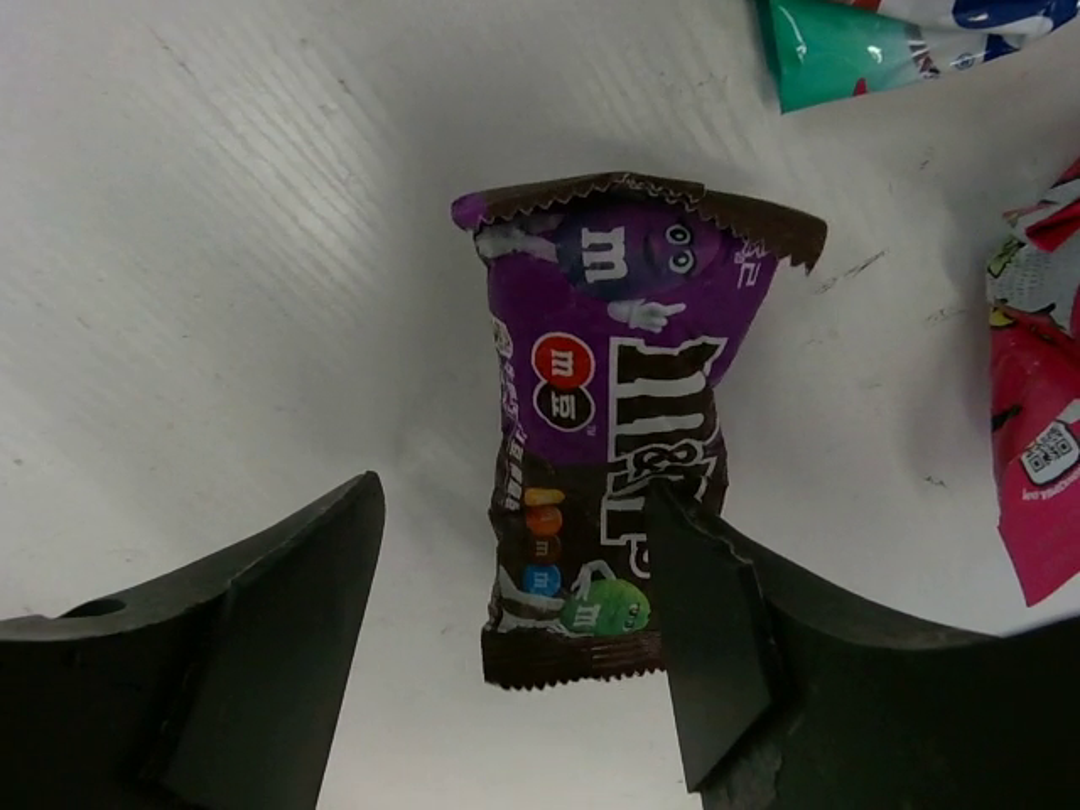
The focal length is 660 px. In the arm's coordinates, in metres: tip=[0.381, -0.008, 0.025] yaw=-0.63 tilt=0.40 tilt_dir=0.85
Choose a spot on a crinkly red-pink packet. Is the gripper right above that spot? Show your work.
Crinkly red-pink packet: pixel (1036, 265)
Where the gripper would land: (512, 488)
Error right in the image ≈ 0.092 m
Error up in the image ≈ 0.056 m
Image right, in the arm's axes = (cos(yaw), sin(yaw)) = (cos(-0.63), sin(-0.63)) = (0.808, -0.589)
Image up, in the arm's axes = (-sin(yaw), cos(yaw)) = (0.589, 0.808)
Move = error right × image right + error up × image up = 0.092 × (0.808, -0.589) + 0.056 × (0.589, 0.808) = (0.107, -0.009) m
New position = tip + move = (0.381, -0.008) + (0.107, -0.009) = (0.488, -0.017) m
Length of the move = √(0.107² + (-0.009)²) = 0.107 m
Lined up (within 0.02 m)? 0.107 ≥ 0.02, so no
